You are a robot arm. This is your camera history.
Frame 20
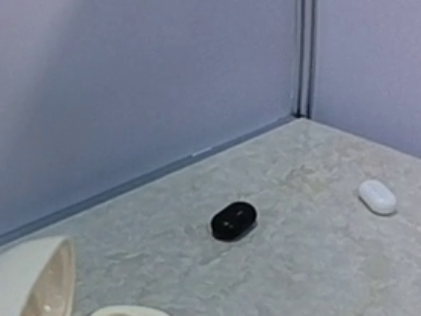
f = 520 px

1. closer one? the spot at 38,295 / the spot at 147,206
The spot at 38,295.
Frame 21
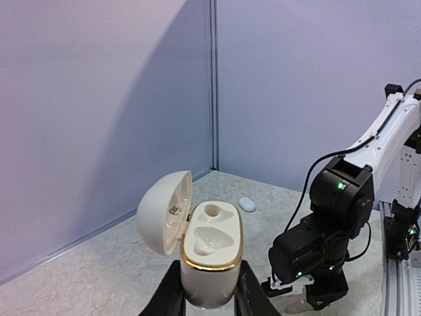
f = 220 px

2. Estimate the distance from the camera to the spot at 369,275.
Approx. 37.1 cm.
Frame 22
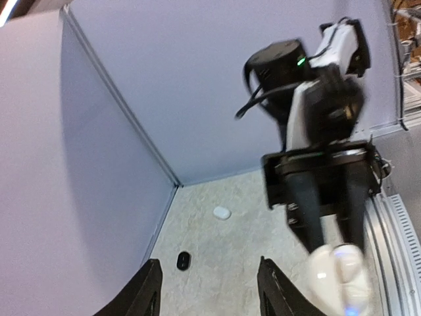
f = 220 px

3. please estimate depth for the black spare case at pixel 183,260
Approx. 64.2 cm.
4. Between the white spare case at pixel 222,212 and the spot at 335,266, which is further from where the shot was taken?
The white spare case at pixel 222,212.
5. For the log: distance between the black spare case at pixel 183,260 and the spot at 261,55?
Approx. 62.4 cm.
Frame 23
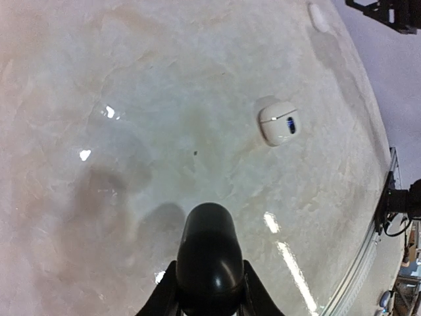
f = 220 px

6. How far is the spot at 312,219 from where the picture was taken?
Approx. 27.7 cm.
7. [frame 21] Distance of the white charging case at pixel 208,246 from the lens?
Approx. 7.6 cm.
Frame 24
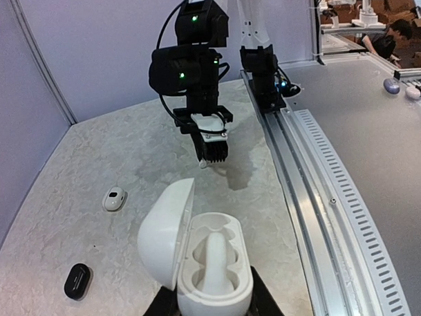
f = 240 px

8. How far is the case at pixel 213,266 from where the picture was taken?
Approx. 7.1 cm.
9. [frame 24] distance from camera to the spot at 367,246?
Approx. 27.0 cm.
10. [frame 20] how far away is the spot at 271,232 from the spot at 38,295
Approx. 55.3 cm.
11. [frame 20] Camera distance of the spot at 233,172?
Approx. 76.6 cm.
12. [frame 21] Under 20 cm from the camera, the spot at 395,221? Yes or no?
No.
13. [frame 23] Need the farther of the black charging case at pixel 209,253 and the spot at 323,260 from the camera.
The spot at 323,260.
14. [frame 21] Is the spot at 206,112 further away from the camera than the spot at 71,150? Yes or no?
Yes.
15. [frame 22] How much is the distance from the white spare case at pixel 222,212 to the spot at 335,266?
Approx. 65.9 cm.
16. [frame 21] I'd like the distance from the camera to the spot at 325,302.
Approx. 30.4 cm.
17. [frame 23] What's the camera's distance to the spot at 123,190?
Approx. 16.2 cm.
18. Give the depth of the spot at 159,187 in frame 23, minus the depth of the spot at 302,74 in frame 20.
-82.5 cm.
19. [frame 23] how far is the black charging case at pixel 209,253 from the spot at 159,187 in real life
Approx. 11.3 cm.
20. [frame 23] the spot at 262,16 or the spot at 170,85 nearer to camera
The spot at 170,85.
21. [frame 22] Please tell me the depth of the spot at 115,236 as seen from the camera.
Approx. 67.9 cm.
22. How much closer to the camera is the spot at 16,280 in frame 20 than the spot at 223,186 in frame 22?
80.2 cm.
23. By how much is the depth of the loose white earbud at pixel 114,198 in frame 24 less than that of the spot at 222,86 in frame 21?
48.6 cm.
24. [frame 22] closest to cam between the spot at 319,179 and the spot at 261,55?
The spot at 319,179.
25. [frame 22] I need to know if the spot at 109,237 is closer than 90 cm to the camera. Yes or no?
Yes.
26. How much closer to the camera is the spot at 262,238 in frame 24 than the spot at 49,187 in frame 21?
12.5 cm.
